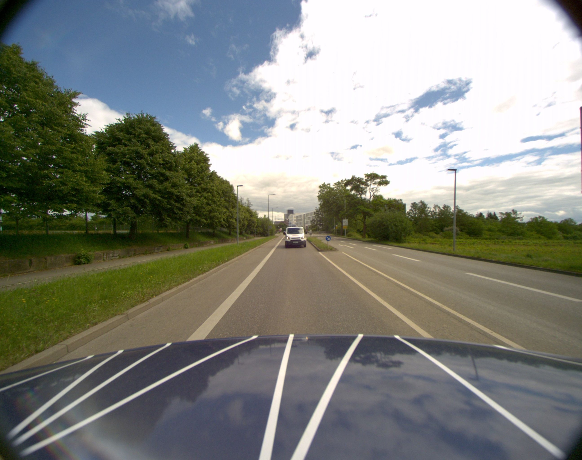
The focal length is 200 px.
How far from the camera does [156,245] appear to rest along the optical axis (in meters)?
19.9

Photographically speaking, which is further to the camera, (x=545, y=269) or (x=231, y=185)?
(x=231, y=185)

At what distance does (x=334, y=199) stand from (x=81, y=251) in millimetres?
46836

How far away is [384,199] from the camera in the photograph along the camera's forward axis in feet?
116

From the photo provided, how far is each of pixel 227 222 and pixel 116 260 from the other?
65.9ft

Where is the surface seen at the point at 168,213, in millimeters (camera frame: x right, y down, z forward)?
(-12958, -2001, 21467)

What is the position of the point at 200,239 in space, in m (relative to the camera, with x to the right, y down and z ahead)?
(-13.11, 1.02, 29.16)

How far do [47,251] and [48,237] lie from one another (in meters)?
2.13

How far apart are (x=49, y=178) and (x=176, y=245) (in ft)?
44.4

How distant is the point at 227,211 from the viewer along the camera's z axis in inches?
1321

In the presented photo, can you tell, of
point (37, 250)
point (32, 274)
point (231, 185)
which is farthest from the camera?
point (231, 185)

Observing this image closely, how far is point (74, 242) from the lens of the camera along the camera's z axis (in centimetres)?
1340

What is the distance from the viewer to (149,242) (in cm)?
1961

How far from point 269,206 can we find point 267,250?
1245 inches

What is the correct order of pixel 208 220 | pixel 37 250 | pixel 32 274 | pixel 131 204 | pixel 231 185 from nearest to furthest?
pixel 32 274 → pixel 37 250 → pixel 131 204 → pixel 208 220 → pixel 231 185

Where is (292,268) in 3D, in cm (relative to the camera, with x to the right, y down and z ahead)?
(0, 154, 883)

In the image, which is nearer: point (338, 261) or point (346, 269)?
point (346, 269)

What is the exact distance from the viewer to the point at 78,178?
9807 mm

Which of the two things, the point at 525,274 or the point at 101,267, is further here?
the point at 101,267

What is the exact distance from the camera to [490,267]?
911 cm

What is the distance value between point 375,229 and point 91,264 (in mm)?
26971

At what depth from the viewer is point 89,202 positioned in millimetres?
11137

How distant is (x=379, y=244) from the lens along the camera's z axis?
2152 cm
